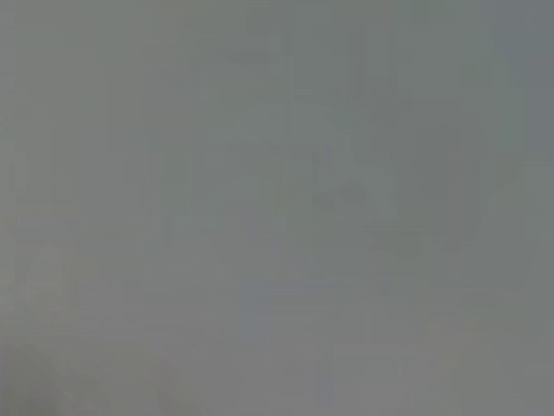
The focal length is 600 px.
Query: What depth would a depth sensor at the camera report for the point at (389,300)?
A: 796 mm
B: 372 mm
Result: B
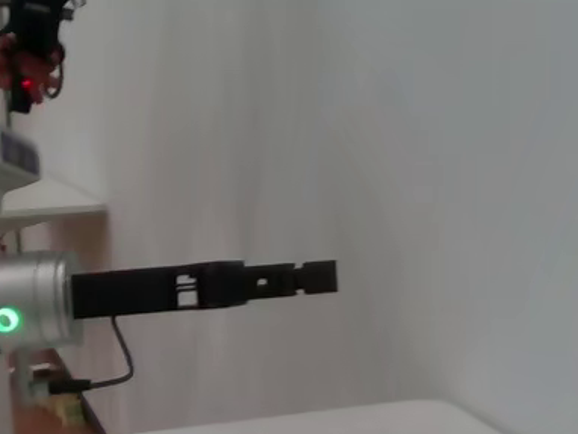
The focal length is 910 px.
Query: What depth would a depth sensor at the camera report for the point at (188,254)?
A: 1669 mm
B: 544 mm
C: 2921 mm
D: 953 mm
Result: A
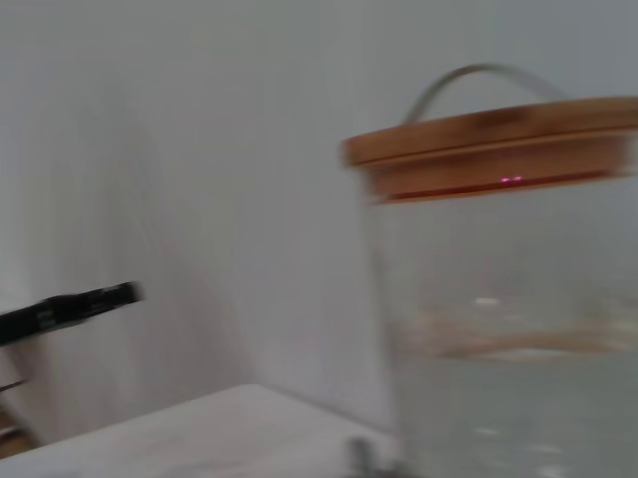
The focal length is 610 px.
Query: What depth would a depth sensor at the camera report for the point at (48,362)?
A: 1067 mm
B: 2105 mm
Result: B
